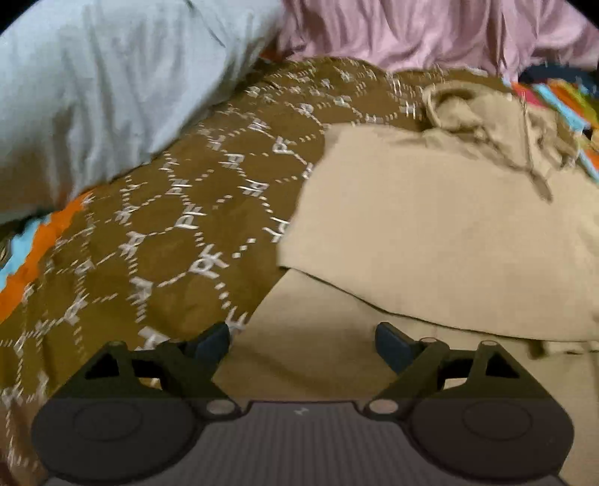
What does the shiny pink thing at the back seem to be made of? Satin-like fabric
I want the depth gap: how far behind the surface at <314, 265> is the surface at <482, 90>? Around 9.7 cm
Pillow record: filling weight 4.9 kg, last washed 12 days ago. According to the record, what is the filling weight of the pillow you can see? 4.9 kg
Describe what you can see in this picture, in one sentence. Beyond my black gripper, a folded beige piece of fabric with a drawstring-like cord lies on a brown patterned cloth, with a pale pillow at the upper left and shiny pink fabric at the back.
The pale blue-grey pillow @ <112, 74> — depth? Around 27.1 cm
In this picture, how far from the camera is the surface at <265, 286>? Around 20.3 cm
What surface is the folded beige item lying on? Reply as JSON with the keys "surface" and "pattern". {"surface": "brown cloth", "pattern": "white letter-like motifs and dotted lines"}
